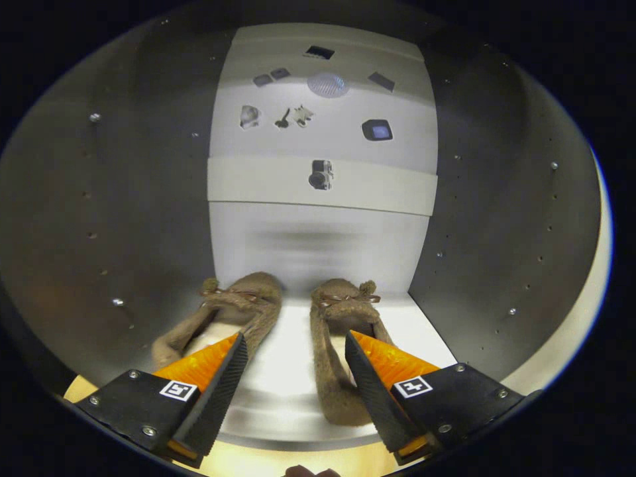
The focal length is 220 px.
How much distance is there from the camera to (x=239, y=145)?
26.8 cm

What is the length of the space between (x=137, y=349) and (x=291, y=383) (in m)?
0.155

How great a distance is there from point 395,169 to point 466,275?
7.62 inches

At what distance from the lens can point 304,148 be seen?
27.8 cm

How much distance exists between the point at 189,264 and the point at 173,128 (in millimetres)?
191

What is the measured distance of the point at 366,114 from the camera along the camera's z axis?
269mm

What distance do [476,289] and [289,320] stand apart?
0.817 ft

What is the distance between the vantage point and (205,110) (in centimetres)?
22.0

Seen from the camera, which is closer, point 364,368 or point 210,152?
point 364,368

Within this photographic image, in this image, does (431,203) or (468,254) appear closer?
(468,254)

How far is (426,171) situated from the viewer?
0.295 meters

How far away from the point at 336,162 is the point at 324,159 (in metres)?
0.018

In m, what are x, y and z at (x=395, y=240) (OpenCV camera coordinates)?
(0.123, 0.002, 0.327)

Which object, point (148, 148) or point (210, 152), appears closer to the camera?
point (148, 148)

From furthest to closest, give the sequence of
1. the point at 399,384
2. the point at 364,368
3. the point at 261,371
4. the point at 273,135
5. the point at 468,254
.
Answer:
1. the point at 273,135
2. the point at 468,254
3. the point at 261,371
4. the point at 364,368
5. the point at 399,384

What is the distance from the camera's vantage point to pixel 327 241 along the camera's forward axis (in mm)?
320

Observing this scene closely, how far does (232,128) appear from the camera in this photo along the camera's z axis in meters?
0.260

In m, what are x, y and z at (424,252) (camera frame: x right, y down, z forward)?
(0.177, 0.024, 0.328)

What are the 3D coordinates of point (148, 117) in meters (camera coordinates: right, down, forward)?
(-0.145, -0.129, 0.117)

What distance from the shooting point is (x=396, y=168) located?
11.50 inches

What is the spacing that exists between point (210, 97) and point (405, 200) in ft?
1.121

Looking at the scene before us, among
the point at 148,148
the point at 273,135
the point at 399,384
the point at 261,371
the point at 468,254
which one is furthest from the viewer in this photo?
the point at 273,135

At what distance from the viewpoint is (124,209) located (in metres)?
0.118
